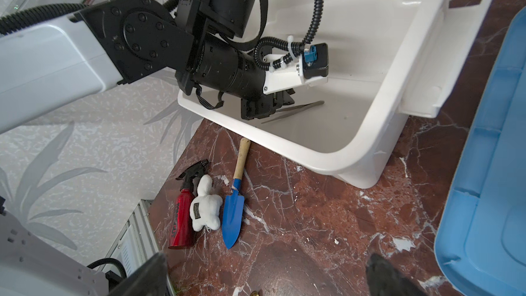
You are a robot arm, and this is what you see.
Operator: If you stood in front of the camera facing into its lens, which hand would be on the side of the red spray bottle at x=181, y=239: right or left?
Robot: right
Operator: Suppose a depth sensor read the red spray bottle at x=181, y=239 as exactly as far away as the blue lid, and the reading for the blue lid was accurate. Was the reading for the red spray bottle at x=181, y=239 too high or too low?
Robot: too low
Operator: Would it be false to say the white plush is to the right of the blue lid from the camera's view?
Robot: yes
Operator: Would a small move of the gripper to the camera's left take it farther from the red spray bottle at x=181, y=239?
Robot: no
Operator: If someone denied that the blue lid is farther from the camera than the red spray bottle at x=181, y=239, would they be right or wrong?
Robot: right
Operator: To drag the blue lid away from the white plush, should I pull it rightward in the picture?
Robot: yes
